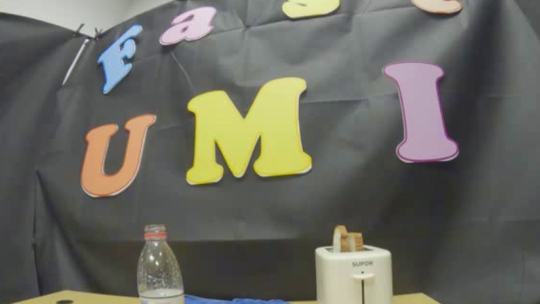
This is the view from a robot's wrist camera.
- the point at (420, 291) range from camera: 23.5 inches.
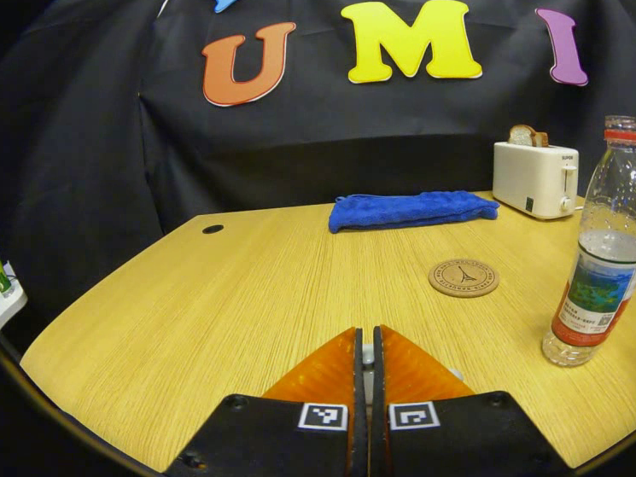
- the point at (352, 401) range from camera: 3.4 inches.
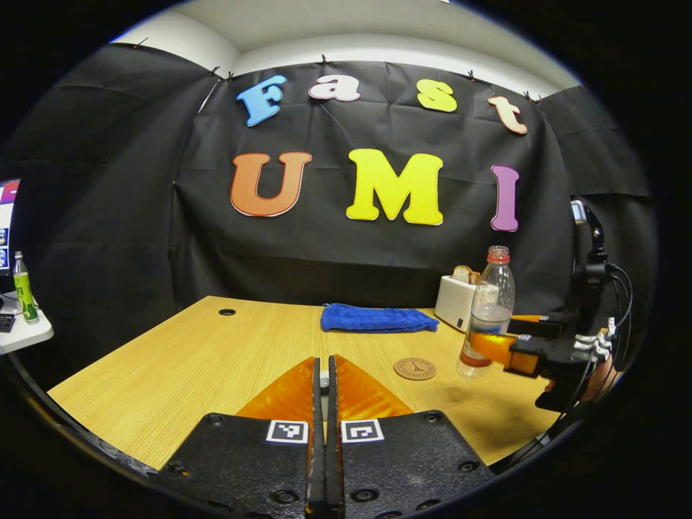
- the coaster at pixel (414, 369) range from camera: 15.4 inches.
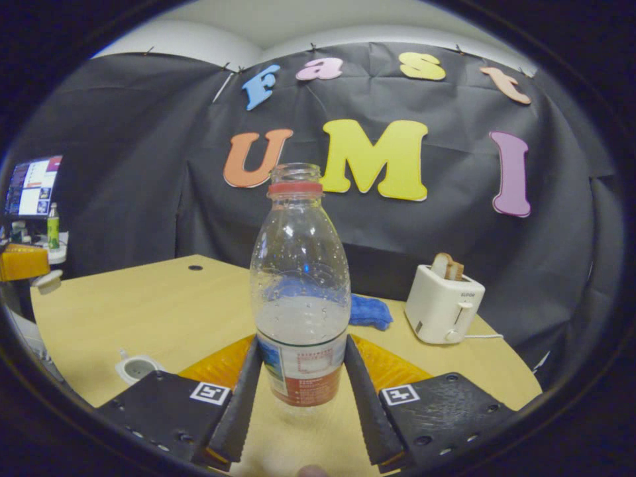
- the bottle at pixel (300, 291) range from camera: 3.9 inches.
